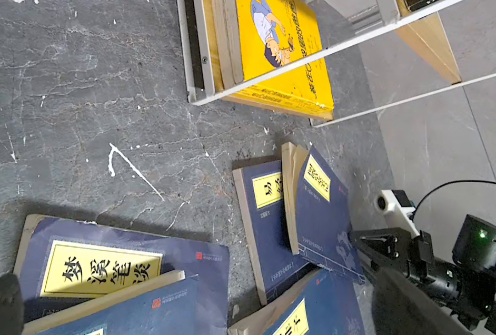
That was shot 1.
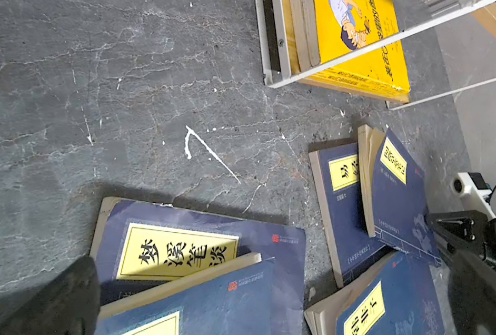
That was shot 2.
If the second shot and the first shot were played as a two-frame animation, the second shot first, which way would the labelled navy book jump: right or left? left
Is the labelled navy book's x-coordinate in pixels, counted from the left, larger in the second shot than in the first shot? yes
